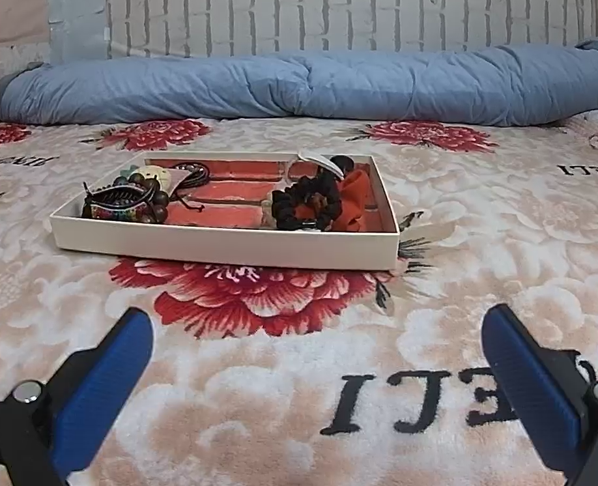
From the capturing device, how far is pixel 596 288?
0.890 feet

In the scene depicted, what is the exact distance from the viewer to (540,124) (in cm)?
85.0

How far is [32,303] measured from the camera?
279 mm

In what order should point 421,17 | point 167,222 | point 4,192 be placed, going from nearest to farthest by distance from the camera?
point 167,222 < point 4,192 < point 421,17

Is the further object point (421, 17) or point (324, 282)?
point (421, 17)

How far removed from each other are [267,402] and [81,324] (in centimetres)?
15.5

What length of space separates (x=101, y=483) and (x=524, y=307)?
0.961 ft

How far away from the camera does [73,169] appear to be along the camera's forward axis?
58.0 cm

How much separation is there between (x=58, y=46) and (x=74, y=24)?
0.350 feet

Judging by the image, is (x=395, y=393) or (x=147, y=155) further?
(x=147, y=155)

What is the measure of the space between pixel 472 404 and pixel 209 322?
0.180 metres

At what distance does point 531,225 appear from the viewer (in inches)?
15.04

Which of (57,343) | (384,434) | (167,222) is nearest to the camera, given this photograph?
(384,434)

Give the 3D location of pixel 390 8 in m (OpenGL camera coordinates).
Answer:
(0.299, 0.760, -1.129)

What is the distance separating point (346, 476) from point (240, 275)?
0.203 m

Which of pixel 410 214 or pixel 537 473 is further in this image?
pixel 410 214

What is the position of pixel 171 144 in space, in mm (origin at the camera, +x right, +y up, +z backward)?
(-248, 184, -733)

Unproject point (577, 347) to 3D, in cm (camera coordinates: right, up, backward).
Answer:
(18.4, -7.7, -21.7)

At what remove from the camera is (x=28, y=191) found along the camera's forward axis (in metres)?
0.495

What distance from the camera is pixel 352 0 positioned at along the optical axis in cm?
113.2

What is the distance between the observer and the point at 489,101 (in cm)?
81.4

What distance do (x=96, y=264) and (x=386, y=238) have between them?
0.260 m

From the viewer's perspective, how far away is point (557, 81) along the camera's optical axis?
2.484 feet
